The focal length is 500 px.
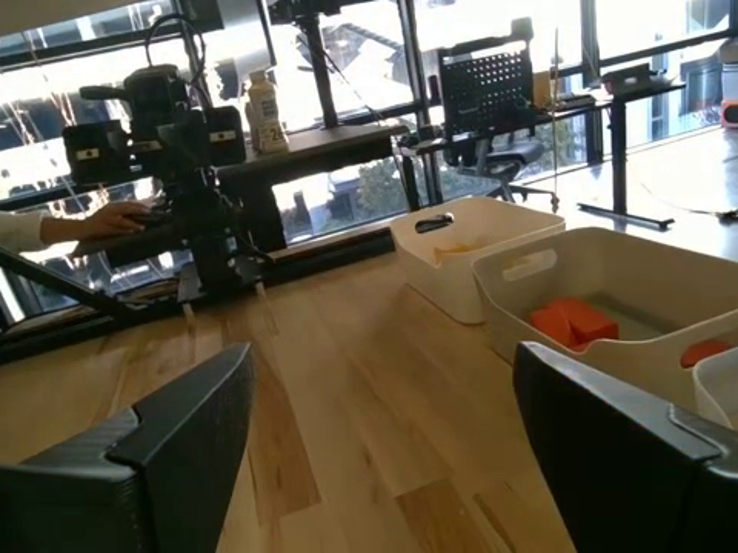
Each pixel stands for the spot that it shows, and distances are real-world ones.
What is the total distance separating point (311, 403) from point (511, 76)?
227.0 cm

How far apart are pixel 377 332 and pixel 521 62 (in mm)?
2172

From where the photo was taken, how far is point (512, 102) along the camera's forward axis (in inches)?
93.64

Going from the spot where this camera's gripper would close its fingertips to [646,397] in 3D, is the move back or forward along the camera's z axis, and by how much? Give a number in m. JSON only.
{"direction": "back", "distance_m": 0.028}

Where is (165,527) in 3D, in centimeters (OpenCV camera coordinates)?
(-2.7, 3.3, 6.4)

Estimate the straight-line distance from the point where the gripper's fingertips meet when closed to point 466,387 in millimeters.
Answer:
339

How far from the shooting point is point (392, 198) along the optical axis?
314.0 centimetres

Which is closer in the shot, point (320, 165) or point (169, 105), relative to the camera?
point (169, 105)

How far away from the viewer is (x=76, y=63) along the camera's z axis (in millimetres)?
3108

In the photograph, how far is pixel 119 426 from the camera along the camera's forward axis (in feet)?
0.22

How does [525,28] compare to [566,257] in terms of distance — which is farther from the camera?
[525,28]

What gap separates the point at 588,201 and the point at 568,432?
3.93 m

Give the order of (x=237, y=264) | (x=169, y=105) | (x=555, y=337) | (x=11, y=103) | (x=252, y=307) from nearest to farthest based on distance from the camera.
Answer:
(x=555, y=337), (x=169, y=105), (x=252, y=307), (x=237, y=264), (x=11, y=103)

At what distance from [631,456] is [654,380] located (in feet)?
0.89

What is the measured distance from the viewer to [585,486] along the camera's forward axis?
0.08m

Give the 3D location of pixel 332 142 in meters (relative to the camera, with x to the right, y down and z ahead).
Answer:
(-0.084, -0.304, 1.129)

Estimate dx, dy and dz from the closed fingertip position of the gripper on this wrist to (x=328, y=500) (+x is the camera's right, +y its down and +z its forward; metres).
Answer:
(-0.032, 0.132, 0.225)

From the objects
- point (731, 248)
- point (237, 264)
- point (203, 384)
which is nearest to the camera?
point (203, 384)

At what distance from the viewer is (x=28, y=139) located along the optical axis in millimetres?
3080

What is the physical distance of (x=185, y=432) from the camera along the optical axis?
6.9 centimetres

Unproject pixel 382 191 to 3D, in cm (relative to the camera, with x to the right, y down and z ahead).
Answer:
(7.5, -52.9, 311.0)

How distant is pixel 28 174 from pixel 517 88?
9.938ft

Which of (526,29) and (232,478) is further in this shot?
(526,29)

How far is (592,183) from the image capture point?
147.31 inches

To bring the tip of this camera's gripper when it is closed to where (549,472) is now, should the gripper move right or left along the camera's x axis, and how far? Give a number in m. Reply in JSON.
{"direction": "right", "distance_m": 0.029}

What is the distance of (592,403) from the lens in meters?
0.08

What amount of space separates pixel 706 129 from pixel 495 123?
3467 mm
